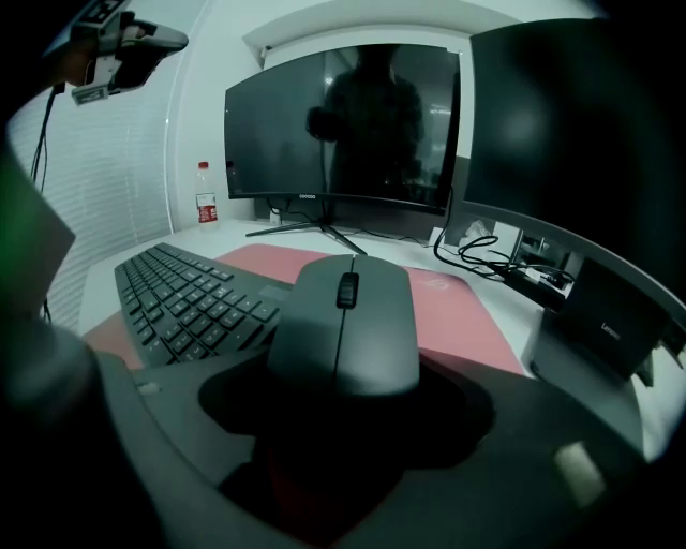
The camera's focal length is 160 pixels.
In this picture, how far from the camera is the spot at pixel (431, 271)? The camera is separated from the spot at pixel (431, 271) by 0.255 m.
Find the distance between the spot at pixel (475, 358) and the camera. Looking through the camera, the spot at pixel (475, 358) is about 0.104 m away.
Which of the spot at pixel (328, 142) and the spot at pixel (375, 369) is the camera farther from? Measured from the camera, the farther of the spot at pixel (328, 142) and the spot at pixel (375, 369) is the spot at pixel (328, 142).
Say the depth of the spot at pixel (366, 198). From the viewpoint of this photo, the spot at pixel (366, 198) is 0.318 m away.
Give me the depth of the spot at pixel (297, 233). The depth of the spot at pixel (297, 233) is 0.433 m.
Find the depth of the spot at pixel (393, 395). The z-distance from the camera to the spot at pixel (393, 395) is 0.068 m.
